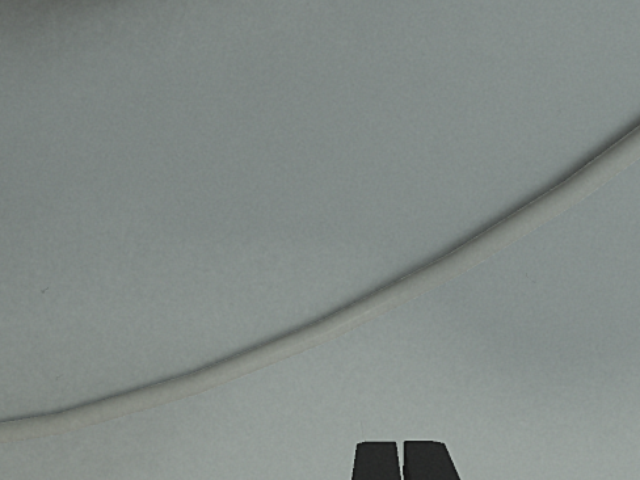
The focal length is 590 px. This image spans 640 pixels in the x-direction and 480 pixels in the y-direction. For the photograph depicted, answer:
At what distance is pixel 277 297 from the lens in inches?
5.50

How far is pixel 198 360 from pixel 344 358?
3.6 centimetres

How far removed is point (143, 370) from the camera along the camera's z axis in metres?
0.149

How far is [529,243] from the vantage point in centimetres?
12.9

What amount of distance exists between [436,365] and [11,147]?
0.110m

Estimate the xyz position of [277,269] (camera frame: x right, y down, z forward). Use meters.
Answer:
(-0.010, 0.007, 0.138)

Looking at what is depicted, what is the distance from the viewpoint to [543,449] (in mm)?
143

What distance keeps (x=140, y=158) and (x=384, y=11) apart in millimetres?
62

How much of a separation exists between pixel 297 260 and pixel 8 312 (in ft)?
0.244

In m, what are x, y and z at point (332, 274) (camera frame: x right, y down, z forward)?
(0.003, 0.008, 0.137)

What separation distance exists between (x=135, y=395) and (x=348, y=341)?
0.054 metres

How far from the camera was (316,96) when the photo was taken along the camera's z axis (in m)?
0.126

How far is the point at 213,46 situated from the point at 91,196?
0.147 ft

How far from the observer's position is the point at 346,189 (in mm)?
131

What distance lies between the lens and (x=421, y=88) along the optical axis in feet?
0.403

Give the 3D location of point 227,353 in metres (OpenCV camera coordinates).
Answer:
(-0.023, 0.028, 0.145)

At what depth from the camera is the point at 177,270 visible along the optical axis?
0.140 m

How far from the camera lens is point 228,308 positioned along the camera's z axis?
0.465 feet
